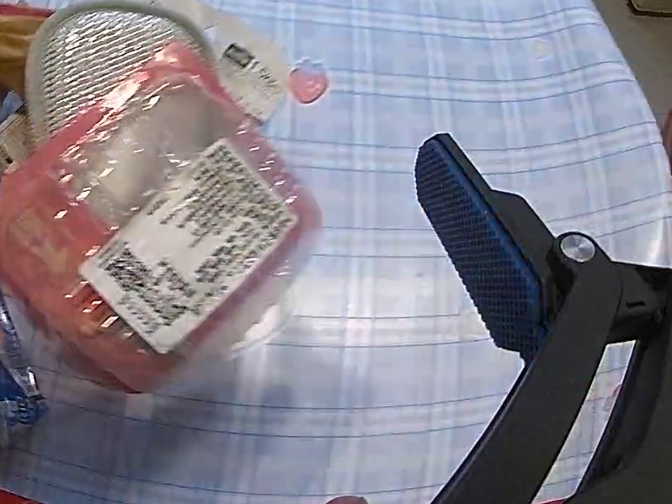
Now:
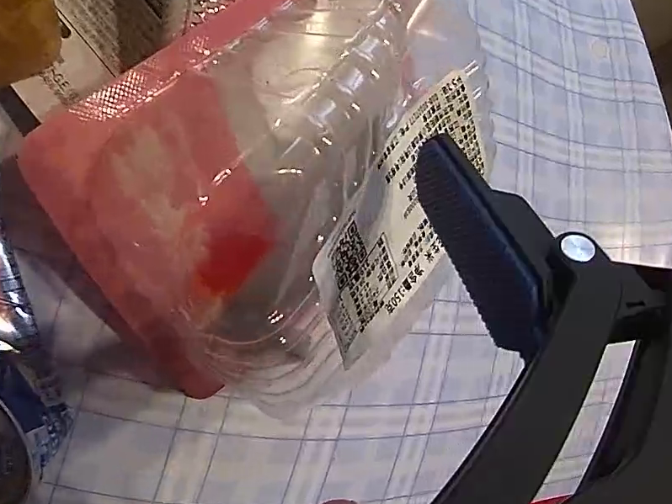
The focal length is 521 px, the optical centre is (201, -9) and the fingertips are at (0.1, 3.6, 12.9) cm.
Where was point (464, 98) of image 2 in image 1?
[231, 159]
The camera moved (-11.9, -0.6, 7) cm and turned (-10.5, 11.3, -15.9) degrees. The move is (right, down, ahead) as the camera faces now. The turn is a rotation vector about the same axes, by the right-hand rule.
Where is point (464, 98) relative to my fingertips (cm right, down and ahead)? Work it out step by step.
Same point in image 1: (231, 159)
Lens distortion: too large to triangulate
Depth by eye ≈ 13.7 cm
Right of the camera ≈ 7.7 cm
Down from the camera ≈ 3.1 cm
Offset = (right, down, depth) - fingertips = (7.7, 3.1, 13.7) - (0.1, 3.6, 12.9) = (7.6, -0.5, 0.8) cm
Would the fingertips close on that exact spot? no
